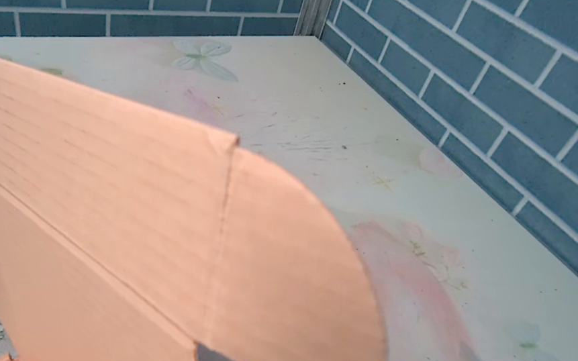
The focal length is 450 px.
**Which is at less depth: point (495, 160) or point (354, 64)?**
Point (495, 160).

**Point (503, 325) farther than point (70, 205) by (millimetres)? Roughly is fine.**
305 mm.

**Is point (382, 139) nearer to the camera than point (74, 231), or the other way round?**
Point (74, 231).

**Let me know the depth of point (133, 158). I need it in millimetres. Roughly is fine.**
80 mm.

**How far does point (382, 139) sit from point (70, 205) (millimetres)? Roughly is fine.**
518 mm.

